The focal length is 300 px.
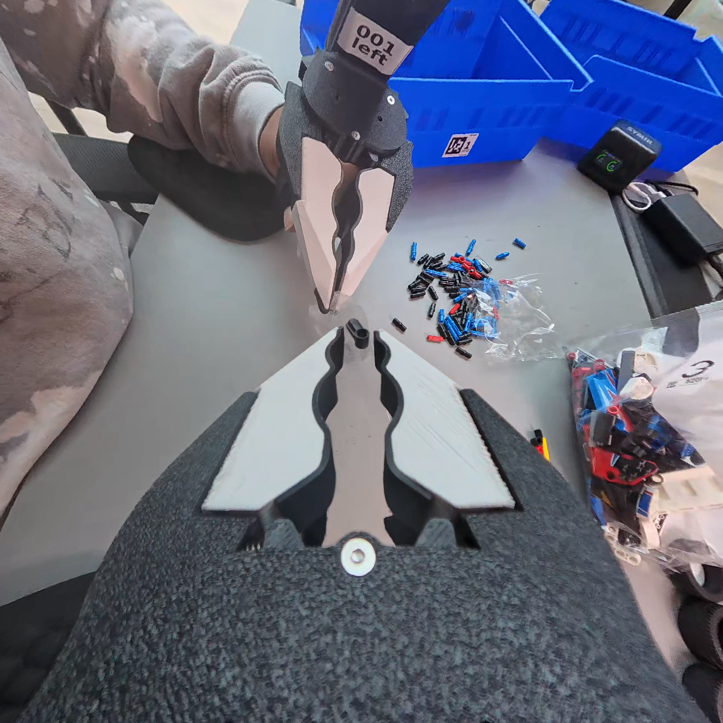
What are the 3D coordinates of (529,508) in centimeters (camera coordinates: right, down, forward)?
(3.5, 3.1, 6.3)

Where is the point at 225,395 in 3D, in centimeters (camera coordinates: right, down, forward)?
(-11.1, 2.8, 24.9)

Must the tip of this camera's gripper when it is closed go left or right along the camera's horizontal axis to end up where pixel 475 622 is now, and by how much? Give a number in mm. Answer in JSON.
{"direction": "right", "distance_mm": 17}

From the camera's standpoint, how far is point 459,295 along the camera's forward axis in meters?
0.33

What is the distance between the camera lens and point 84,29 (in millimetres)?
253

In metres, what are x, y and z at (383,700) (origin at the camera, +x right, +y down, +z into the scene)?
(0.003, 0.042, 0.038)

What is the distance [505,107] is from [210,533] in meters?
0.48

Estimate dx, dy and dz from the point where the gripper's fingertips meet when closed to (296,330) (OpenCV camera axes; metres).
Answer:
(-0.060, -0.015, 0.129)

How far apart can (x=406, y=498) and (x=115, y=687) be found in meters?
0.05

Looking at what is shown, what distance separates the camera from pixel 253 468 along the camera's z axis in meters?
0.07

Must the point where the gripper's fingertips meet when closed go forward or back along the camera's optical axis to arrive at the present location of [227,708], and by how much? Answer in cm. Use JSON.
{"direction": "back", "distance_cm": 11.5}

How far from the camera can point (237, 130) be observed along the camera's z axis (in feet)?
0.84

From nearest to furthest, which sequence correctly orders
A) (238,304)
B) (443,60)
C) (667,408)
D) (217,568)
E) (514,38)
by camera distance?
(217,568) < (667,408) < (238,304) < (514,38) < (443,60)

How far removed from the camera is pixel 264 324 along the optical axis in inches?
10.97

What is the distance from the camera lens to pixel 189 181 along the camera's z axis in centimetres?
30.2

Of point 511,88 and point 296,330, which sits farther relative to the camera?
point 511,88

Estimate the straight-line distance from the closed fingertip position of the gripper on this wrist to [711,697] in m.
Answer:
0.35

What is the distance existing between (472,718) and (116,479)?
260 mm

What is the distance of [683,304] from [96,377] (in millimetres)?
642

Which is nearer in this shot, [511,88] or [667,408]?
[667,408]

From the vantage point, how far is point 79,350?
0.690 feet

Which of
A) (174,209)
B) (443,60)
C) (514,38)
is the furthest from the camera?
(443,60)

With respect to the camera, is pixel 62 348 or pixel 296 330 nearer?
pixel 62 348

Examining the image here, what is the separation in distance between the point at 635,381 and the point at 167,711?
0.33 m

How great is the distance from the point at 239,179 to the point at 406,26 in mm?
214

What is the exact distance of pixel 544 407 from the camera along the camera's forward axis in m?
0.30

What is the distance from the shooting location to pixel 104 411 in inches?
8.98
